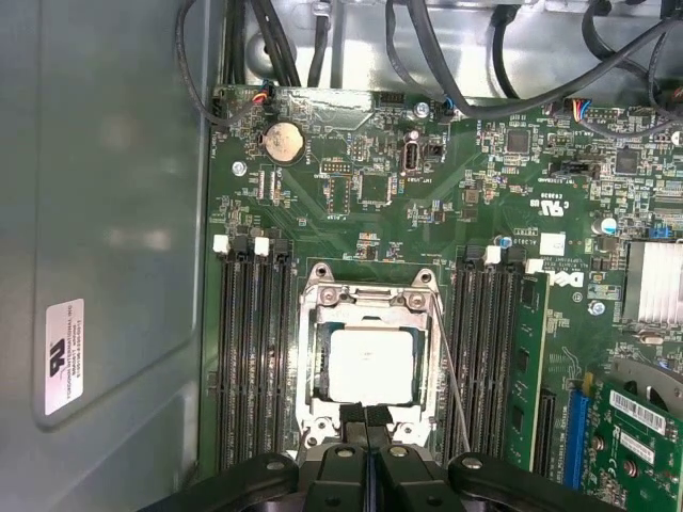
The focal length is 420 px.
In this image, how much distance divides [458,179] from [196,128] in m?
0.14

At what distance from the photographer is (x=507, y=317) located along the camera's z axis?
0.23 metres

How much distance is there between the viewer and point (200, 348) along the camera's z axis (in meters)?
0.24

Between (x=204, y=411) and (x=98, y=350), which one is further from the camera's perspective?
(x=204, y=411)

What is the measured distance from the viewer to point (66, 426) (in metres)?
0.12

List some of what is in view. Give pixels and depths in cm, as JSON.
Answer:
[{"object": "motherboard", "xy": [352, 191], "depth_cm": 22.8}]

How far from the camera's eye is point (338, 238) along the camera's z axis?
9.04 inches

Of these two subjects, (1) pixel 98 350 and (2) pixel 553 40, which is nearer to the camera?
(1) pixel 98 350

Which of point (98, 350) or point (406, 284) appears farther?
point (406, 284)

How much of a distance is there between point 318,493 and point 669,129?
255 mm

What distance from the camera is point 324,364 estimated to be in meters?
0.23

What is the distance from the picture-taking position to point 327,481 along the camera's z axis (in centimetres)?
9.7

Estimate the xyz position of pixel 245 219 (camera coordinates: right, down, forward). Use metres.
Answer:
(-0.052, -0.023, 0.230)

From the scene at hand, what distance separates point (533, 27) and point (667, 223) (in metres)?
0.13

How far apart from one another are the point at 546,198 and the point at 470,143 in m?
0.05

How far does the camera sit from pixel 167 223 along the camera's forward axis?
0.19m

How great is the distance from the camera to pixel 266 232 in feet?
0.75

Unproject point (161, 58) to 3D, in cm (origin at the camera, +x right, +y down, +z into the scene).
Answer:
(-7.4, -8.3, 17.1)
